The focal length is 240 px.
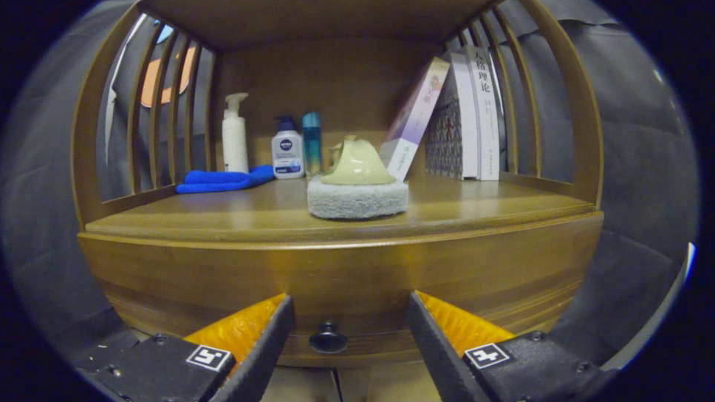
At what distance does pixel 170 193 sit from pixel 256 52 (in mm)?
394

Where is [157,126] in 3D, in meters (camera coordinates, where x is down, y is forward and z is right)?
(-0.132, 0.245, -0.303)

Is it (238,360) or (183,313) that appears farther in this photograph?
(183,313)

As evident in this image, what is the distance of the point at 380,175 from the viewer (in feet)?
0.526

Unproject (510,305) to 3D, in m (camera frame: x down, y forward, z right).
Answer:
(0.099, 0.148, 0.129)

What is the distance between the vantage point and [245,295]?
0.427ft

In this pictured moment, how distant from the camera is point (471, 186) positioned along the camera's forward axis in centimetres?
26.6

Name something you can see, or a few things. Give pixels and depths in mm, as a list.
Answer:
- small white bottle [287,149]: 426 mm
- white pump bottle [235,134]: 373 mm
- blue cloth [224,181]: 323 mm
- countertop [226,219]: 159 mm
- pale green handle [356,167]: 160 mm
- dark round knob [327,338]: 125 mm

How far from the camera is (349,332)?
141 millimetres

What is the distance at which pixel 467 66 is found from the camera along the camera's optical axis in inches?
11.45

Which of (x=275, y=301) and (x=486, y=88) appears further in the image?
(x=486, y=88)

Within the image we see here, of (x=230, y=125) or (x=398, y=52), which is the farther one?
(x=398, y=52)

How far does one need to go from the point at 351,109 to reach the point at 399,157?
0.205 meters

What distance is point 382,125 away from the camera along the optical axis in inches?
18.16

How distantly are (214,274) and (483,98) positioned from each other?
0.408m

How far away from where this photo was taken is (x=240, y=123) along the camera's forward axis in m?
0.376

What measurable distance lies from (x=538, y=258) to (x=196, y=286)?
255mm

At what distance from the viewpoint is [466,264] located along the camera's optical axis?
0.135 m
